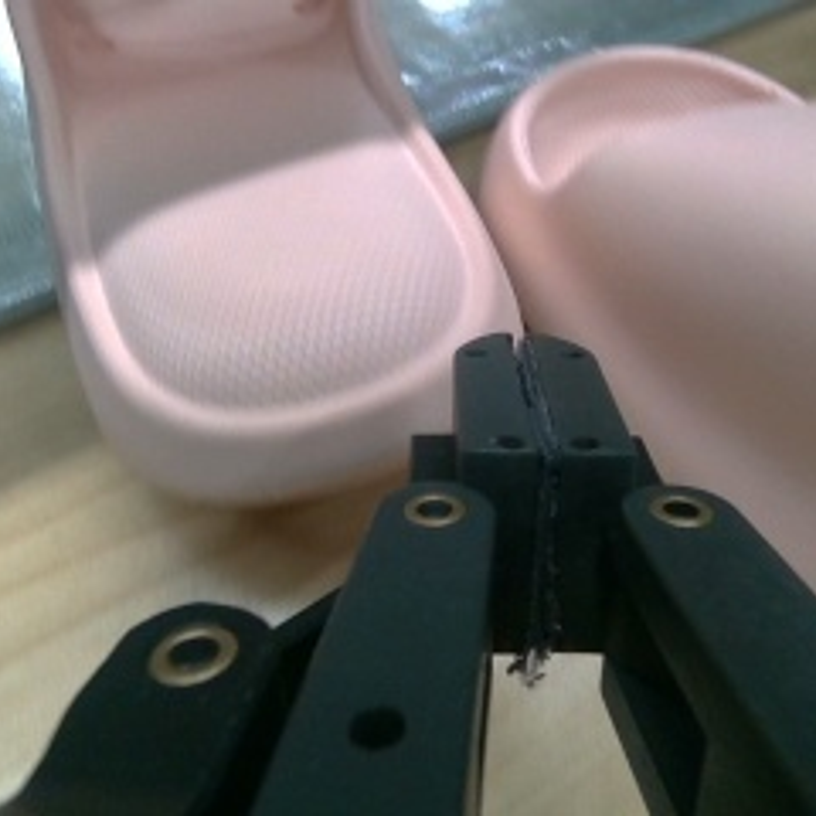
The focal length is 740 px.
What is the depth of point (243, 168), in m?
0.16
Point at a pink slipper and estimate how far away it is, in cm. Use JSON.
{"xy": [280, 277], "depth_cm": 13.8}
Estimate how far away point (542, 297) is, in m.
0.17
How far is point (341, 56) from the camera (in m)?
0.19
